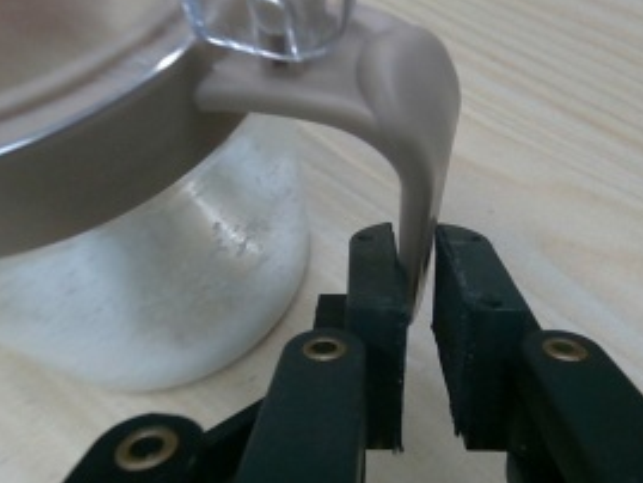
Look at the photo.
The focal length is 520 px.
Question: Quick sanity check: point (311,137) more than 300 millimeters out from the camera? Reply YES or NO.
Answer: NO

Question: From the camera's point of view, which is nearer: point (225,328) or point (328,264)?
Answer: In the comparison between point (225,328) and point (328,264), the closer to the camera is point (225,328).

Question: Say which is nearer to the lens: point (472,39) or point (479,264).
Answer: Between point (472,39) and point (479,264), the one closer to the camera is point (479,264).

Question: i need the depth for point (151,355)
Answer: Point (151,355) lies at roughly 108 millimeters from the camera.

